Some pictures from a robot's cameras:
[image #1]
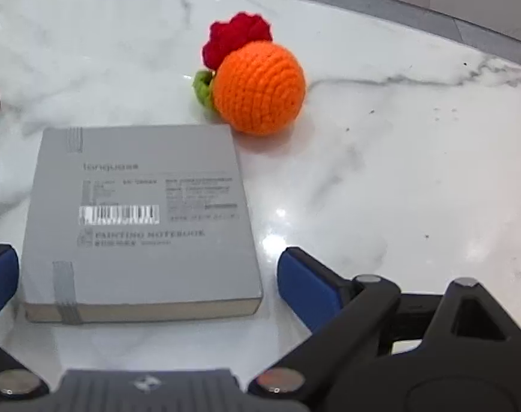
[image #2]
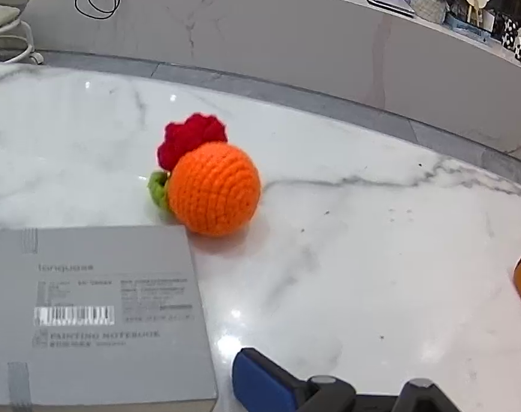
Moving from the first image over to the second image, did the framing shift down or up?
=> up
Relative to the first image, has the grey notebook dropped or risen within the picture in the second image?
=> dropped
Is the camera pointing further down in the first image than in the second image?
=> yes
